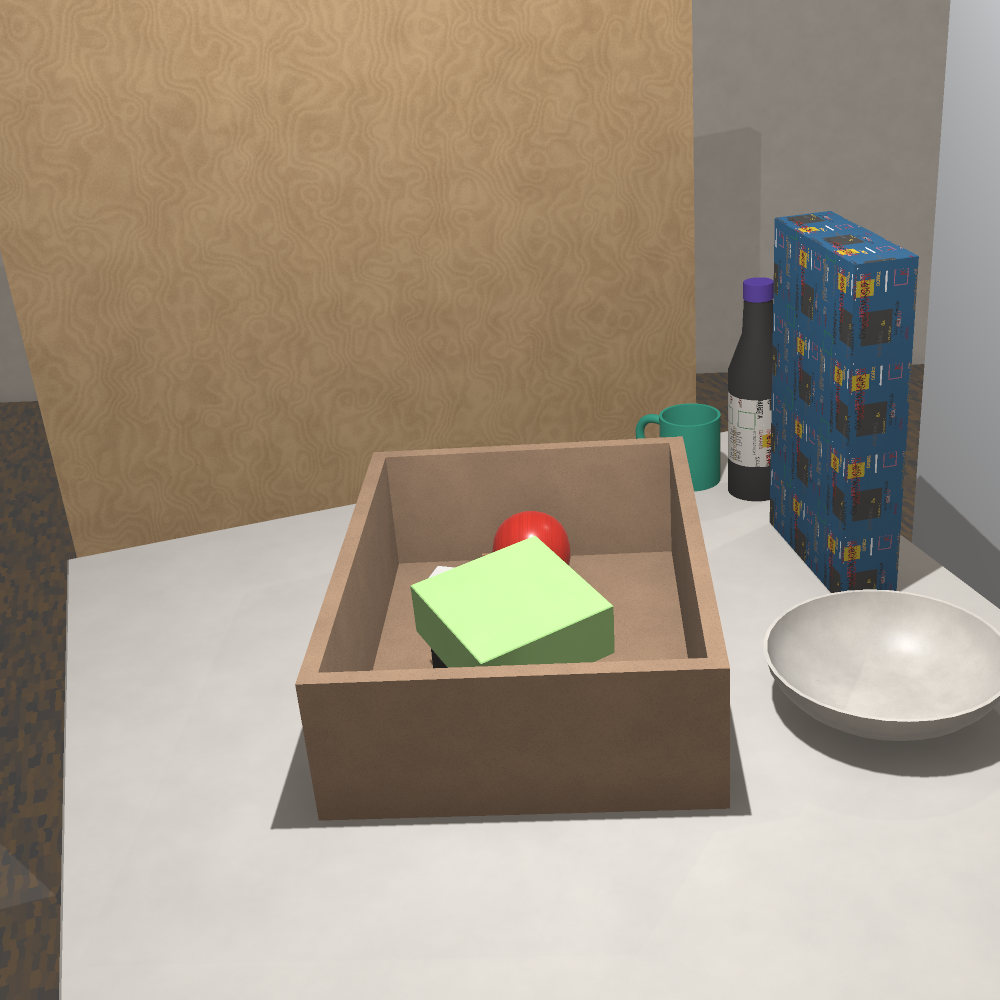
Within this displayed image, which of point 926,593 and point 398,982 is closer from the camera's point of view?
point 398,982

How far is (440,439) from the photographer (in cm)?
164.7

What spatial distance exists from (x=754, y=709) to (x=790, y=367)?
34.2 cm

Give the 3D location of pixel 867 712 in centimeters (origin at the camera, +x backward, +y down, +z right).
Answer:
(-100.4, 16.7, 28.8)

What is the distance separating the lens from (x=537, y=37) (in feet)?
4.85

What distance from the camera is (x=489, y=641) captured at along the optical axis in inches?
36.78

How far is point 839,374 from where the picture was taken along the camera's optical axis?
3.561 ft

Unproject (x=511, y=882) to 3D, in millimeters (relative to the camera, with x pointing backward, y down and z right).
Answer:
(-870, 260, 8)

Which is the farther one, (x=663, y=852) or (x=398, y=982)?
(x=663, y=852)

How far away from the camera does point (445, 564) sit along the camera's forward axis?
50.34 inches

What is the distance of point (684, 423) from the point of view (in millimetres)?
1424

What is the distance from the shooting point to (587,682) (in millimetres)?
879

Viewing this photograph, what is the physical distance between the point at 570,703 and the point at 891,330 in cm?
42.6

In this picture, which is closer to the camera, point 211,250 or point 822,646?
point 822,646

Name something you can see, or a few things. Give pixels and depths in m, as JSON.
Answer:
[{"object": "bottle", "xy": [751, 396], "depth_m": 1.308}]

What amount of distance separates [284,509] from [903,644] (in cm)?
83.2

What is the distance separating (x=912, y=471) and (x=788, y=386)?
2.38m

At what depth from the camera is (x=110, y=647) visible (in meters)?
1.19
